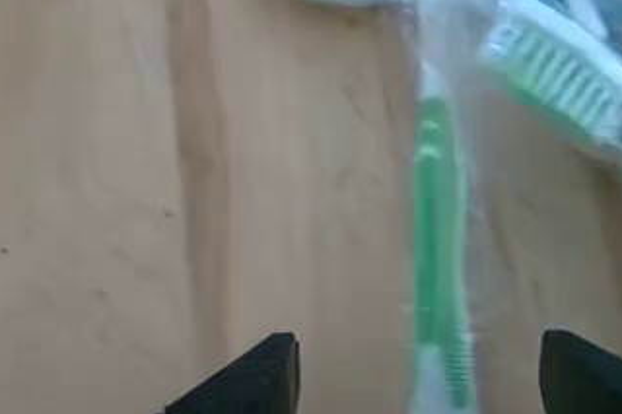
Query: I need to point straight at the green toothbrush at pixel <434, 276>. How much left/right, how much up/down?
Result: Right by 0.006 meters, up by 0.005 meters.
